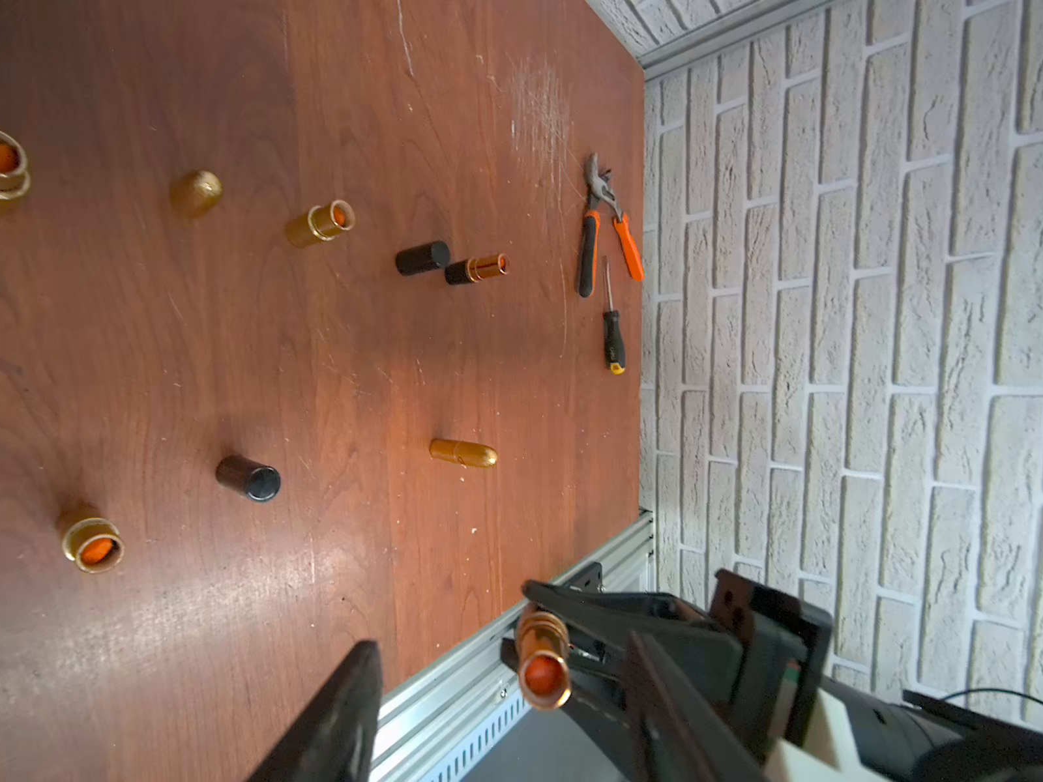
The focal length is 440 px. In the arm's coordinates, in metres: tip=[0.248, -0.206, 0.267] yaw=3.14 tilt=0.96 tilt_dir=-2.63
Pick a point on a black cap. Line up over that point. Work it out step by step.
Black cap: pixel (432, 256)
Going straight down, the gripper lands at: (168, 480)
Offset right in the image: about 0.166 m
Offset up in the image: about 0.144 m
Image right, in the arm's axes = (cos(yaw), sin(yaw)) = (cos(3.14), sin(3.14)) = (-1.000, 0.002)
Image up, in the arm's axes = (-sin(yaw), cos(yaw)) = (-0.002, -1.000)
Move = offset right * image right + offset up * image up = 0.166 * (-1.000, 0.002) + 0.144 * (-0.002, -1.000) = (-0.166, -0.144) m
Goal = tip + move = (0.248, -0.206) + (-0.166, -0.144) = (0.082, -0.350) m
Distance to move = sqrt((-0.166)^2 + (-0.144)^2) = 0.220 m
Lined up before the move (within 0.02 m)? 0.220 >= 0.02, so no
